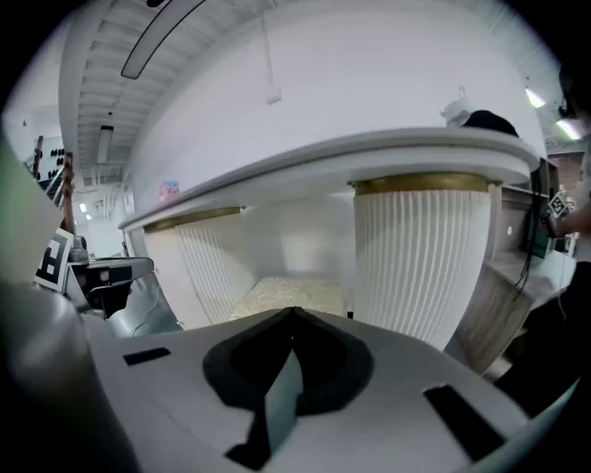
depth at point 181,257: 34.3 cm
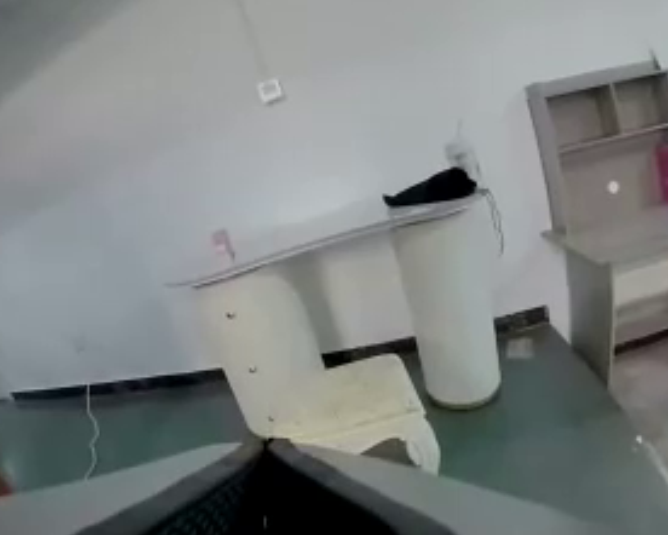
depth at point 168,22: 134.0 cm
